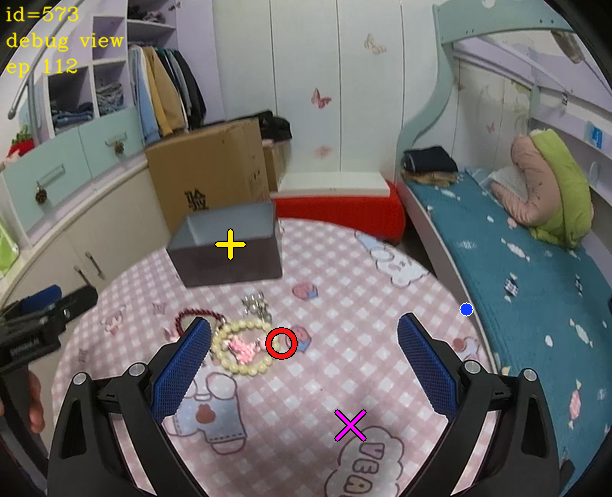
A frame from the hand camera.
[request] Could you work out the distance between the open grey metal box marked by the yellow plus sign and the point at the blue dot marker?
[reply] 73.2 cm
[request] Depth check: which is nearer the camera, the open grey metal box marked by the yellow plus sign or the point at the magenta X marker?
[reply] the point at the magenta X marker
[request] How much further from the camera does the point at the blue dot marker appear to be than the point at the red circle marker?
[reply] 38.0 cm
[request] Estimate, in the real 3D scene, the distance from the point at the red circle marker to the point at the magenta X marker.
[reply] 11.2 cm
